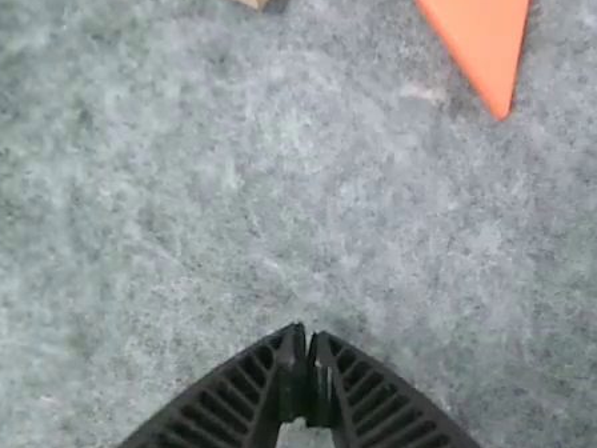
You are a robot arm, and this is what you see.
[request] I'm checking: pixel 365,172 further than 30 centimeters from the camera? Return a boolean.
[reply] False
[request] Determine whether pixel 315,219 is located at a distance greater than 20 centimeters from the camera. Return a boolean.
[reply] False
[request] What's the range from the camera to pixel 461,402? Reply in plain English.
[reply] Close to 15.0 centimeters.
[request] what is distance of pixel 307,115 to the camera
Reply in plain English.
[reply] Pixel 307,115 sits about 16.0 centimeters away.
[request] Report the depth value at pixel 360,104. Reply in plain English.
[reply] Depth: 15.9 centimeters.
[request] Is it more than 11 centimeters from the camera to pixel 476,171? Return a boolean.
[reply] True
